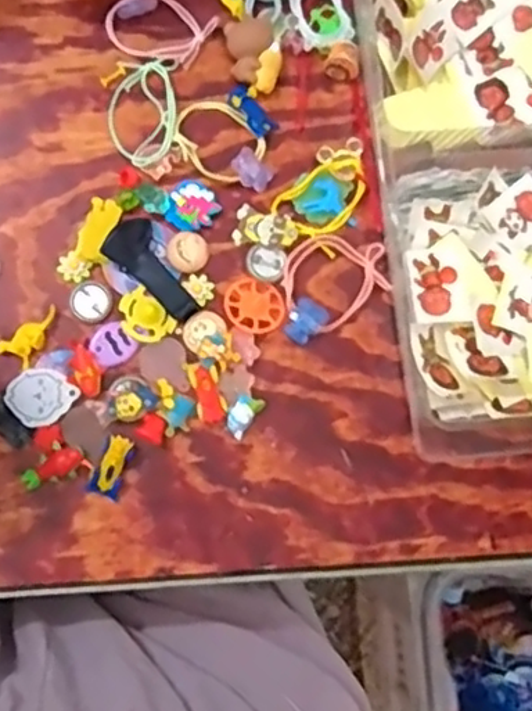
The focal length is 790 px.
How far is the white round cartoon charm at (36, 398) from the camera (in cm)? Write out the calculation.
Opposite edges: (16, 418), (64, 372)
Real size ≈ 3.6 cm
Size in the image = √((64 - 16)² + (418 - 372)²) = 66 px
Depth = focal length × real size / size in the image = 790 × 3.6 / 66 = 43.1 cm
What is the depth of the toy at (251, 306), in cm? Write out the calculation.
Opposite edges: (222, 306), (287, 306)
Real size ≈ 3.6 cm
Size in the image = 287 - 222 = 65 px
Depth = focal length × real size / size in the image = 790 × 3.6 / 65 = 43.8 cm
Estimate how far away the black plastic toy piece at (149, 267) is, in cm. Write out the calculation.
Opposite edges: (112, 229), (199, 307)
Real size ≈ 6.5 cm
Size in the image = √((199 - 112)² + (307 - 229)²) = 117 px
Depth = focal length × real size / size in the image = 790 × 6.5 / 117 = 43.9 cm
